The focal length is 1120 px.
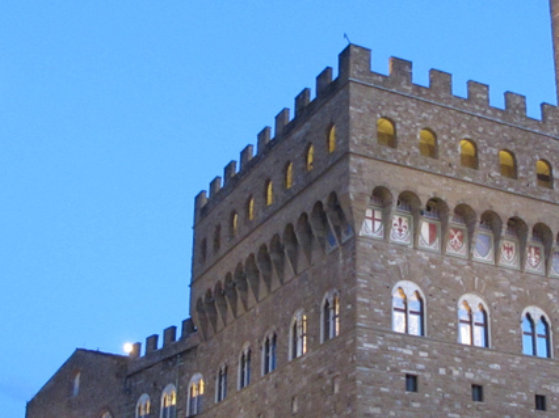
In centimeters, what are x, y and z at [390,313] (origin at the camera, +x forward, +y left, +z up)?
(3144, -314, -298)

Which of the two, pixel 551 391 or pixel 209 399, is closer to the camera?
pixel 551 391

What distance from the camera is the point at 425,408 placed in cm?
3082

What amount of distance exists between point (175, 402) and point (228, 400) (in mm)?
4636

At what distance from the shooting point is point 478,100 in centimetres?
3506

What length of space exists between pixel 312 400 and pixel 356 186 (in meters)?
6.37

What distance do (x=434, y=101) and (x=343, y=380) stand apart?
9.23m

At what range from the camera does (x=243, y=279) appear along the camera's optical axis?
126ft

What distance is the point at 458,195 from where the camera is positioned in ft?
109

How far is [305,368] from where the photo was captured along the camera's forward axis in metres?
33.3

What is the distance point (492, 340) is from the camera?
32663 mm

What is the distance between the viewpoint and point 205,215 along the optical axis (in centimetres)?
4323

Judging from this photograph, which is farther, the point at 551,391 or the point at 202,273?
the point at 202,273

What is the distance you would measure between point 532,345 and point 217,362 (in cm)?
1203

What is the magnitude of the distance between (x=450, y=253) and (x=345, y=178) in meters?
4.02

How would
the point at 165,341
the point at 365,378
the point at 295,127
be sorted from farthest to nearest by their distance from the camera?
the point at 165,341
the point at 295,127
the point at 365,378

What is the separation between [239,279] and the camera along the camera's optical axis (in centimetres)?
3878

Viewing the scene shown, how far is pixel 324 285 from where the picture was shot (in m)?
33.2

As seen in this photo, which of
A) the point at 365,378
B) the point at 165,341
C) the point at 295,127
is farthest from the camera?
the point at 165,341

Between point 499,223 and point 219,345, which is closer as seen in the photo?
point 499,223

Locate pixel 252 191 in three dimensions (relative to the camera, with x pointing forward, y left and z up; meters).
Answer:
(39.06, 0.93, 0.59)

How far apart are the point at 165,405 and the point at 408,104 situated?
54.1ft

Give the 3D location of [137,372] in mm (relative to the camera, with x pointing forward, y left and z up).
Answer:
(45612, 5778, -6686)
